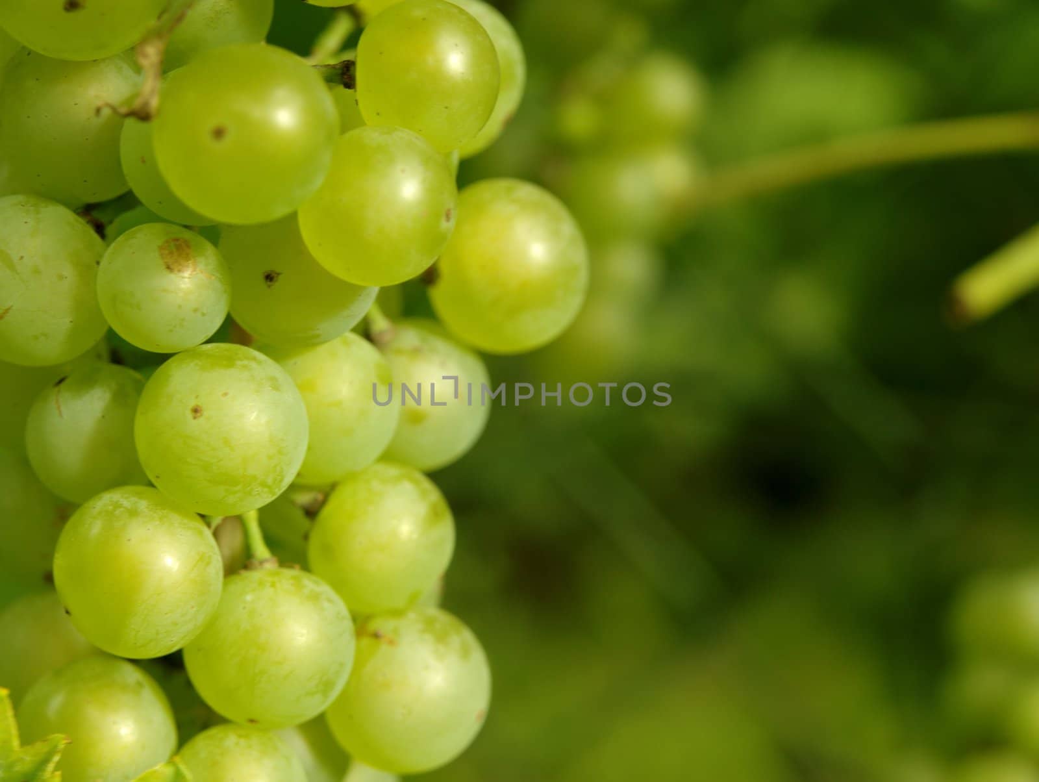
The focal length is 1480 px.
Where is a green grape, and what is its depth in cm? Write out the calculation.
Location: (244, 133)
Edges: (165, 179), (323, 86)
Size in pixels = √((323 − 165)² + (179 − 86)²) = 183 px
Actual size ≈ 1.6 cm
Depth = focal length × actual size / size in pixels = 1480 × 1.6 / 183 = 12.9 cm
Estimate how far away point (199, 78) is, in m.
0.125
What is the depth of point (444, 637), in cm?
15.4
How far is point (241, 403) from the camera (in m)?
0.133
